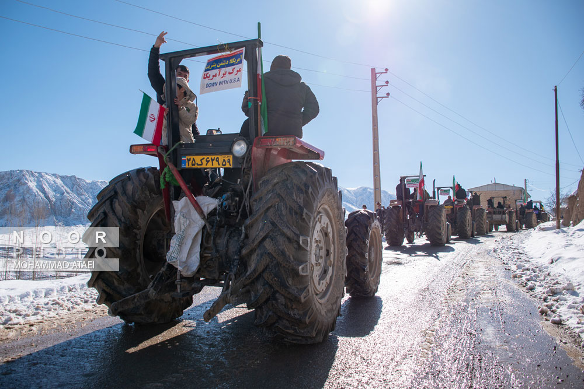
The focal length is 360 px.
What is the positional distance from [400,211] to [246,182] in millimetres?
10501

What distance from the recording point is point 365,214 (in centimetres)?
494

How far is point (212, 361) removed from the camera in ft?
8.95

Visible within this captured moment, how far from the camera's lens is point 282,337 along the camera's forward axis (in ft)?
9.73

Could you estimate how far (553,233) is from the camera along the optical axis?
13055 millimetres

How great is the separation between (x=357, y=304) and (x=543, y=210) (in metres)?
38.1

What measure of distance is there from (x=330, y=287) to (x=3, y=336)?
9.74 ft

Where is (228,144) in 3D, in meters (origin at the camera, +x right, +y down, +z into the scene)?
(-0.57, -0.45, 3.29)

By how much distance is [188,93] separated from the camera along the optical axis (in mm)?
3686

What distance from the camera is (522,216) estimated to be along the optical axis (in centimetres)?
2970

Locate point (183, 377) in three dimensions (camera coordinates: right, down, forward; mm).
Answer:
(-731, 1234, 2447)

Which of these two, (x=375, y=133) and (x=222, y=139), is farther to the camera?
(x=375, y=133)

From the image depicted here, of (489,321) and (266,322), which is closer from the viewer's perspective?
(266,322)

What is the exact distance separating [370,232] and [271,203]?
2.48 meters

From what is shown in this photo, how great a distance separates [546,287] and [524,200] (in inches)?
1409

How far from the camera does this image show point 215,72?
3.29m

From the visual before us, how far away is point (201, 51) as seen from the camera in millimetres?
3344

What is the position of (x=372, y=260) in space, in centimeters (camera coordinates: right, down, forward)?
(113, 93, 512)

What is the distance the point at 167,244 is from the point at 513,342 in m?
3.25

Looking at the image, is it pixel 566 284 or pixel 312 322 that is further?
pixel 566 284

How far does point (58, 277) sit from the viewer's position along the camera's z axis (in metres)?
7.63

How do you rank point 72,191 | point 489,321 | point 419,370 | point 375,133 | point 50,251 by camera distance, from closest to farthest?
point 419,370 → point 489,321 → point 50,251 → point 375,133 → point 72,191

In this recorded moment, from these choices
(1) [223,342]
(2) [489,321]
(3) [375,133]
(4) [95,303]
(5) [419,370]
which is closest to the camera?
(5) [419,370]
